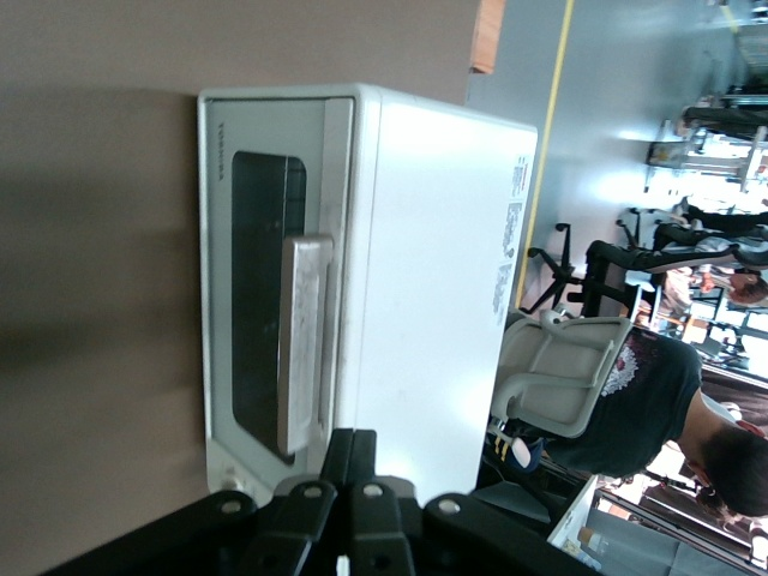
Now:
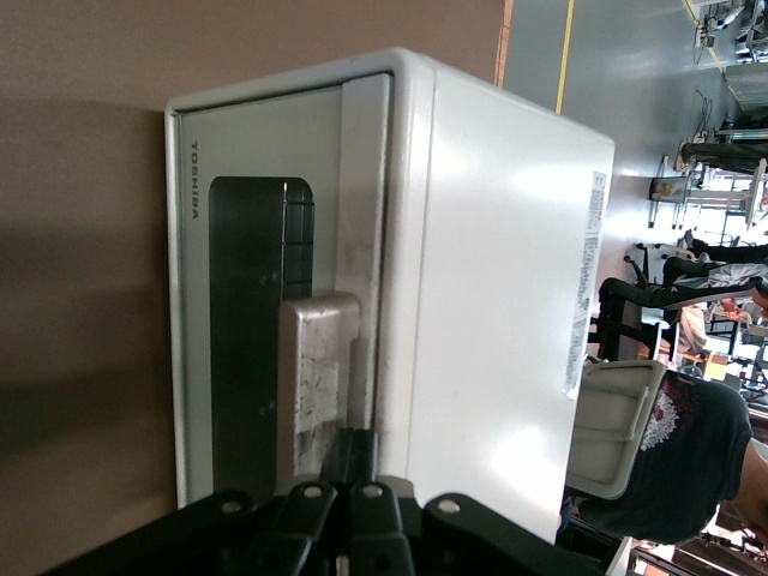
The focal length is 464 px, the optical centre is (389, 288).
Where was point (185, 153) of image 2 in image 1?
[213, 131]
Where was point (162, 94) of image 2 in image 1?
[198, 82]
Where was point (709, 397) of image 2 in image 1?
[667, 351]
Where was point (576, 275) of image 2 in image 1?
[501, 230]
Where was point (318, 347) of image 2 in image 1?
[306, 266]
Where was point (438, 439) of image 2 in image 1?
[384, 333]
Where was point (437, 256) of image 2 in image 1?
[383, 212]
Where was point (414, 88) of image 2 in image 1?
[367, 109]
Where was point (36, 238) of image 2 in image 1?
[106, 191]
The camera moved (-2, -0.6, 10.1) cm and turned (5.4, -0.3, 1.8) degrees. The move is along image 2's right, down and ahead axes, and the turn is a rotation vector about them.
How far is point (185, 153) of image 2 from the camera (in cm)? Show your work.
Match in image 1: (213, 131)
Lens distortion: small
With the camera's turn undone = (213, 131) rotated by (-5.4, 0.3, -1.8) degrees = (216, 184)
Disparity in x = 216 - 185 = 31 px
Pixels from centre = 216 - 389 = -173 px
Depth = (focal length * move right - pixels from centre * move ahead) / disparity = (464 * (-2) - (-173) * 10.1) / 31 = (-928 - (-1747.3)) / 31 = 819.3 / 31 = 26.4 cm
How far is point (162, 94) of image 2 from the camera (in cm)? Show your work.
Match in image 1: (198, 82)
Lens distortion: small
With the camera's turn undone = (198, 82) rotated by (-5.4, 0.3, -1.8) degrees = (202, 138)
Disparity in y = 138 - 94 = 44 px
Pixels from centre = 138 - 288 = -150 px
Depth = (focal length * move down - pixels from centre * move ahead) / disparity = (464 * (-0.6) - (-150) * 10.1) / 44 = (-278.4 - (-1515)) / 44 = 1236.6 / 44 = 28.1 cm
